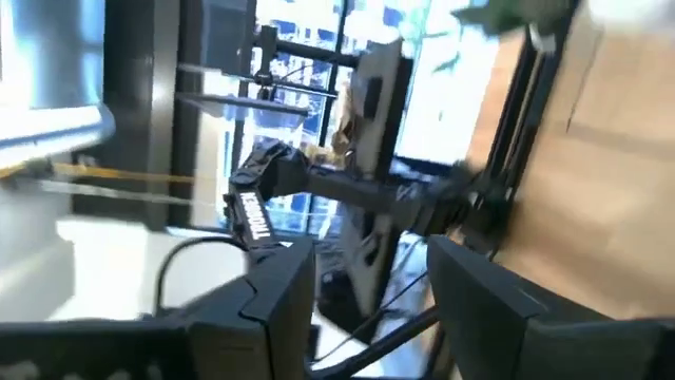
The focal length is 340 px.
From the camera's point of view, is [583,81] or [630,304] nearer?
[630,304]

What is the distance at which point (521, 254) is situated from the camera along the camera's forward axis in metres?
0.514

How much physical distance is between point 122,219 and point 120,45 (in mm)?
1529

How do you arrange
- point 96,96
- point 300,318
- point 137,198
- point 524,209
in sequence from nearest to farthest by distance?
point 300,318 → point 524,209 → point 96,96 → point 137,198

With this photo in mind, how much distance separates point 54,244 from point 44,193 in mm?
416

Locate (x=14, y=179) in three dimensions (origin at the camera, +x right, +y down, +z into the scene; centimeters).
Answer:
(-231.4, -7.7, 237.3)

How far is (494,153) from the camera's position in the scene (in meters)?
0.592

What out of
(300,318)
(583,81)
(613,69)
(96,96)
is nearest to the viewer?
(300,318)

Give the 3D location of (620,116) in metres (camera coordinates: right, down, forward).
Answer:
(0.320, -0.086, 0.392)

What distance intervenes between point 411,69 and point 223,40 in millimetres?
2791

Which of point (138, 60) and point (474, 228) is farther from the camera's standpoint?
point (138, 60)

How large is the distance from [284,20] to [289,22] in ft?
0.173

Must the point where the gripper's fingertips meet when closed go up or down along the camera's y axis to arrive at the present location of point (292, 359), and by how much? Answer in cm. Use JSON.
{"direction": "down", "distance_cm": 1.9}

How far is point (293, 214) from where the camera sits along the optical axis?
11.332ft

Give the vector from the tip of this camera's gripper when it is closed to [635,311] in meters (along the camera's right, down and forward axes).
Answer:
(0.285, 0.104, 0.234)

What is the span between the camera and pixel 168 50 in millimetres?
2941

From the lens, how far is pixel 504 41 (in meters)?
0.631

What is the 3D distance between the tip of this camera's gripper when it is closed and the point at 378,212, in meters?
0.451

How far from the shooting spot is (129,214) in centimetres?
317.3

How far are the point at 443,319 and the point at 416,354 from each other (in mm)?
741

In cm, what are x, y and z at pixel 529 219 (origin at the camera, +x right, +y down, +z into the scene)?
(27.8, 4.2, 50.8)

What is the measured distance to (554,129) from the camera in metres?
0.487

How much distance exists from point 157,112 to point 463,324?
345.4cm

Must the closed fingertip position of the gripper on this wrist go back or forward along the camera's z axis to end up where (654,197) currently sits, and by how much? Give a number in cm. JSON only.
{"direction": "forward", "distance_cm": 23.4}

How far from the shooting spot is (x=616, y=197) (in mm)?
381

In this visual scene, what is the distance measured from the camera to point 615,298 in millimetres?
365

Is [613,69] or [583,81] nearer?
[613,69]
